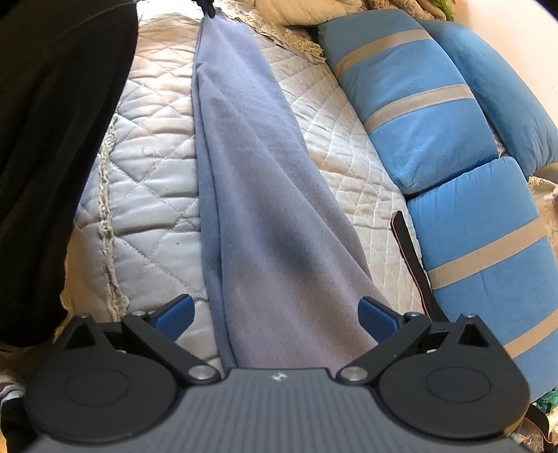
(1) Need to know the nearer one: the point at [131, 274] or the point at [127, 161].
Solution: The point at [131, 274].
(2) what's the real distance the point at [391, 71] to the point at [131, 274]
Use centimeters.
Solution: 68.4 centimeters.
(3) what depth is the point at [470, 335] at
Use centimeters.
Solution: 7.0 centimeters.
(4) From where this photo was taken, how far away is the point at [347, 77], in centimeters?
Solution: 58.8 centimeters.
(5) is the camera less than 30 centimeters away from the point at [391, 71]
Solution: No.
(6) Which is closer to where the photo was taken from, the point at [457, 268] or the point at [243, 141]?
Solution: The point at [243, 141].
